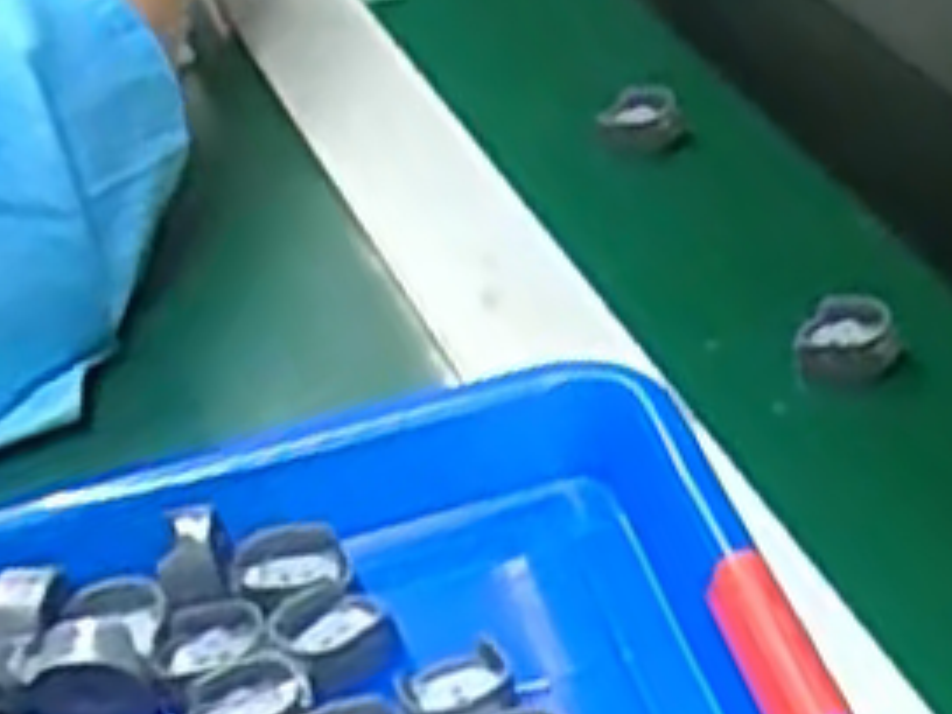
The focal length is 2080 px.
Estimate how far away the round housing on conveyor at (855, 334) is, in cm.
58.8
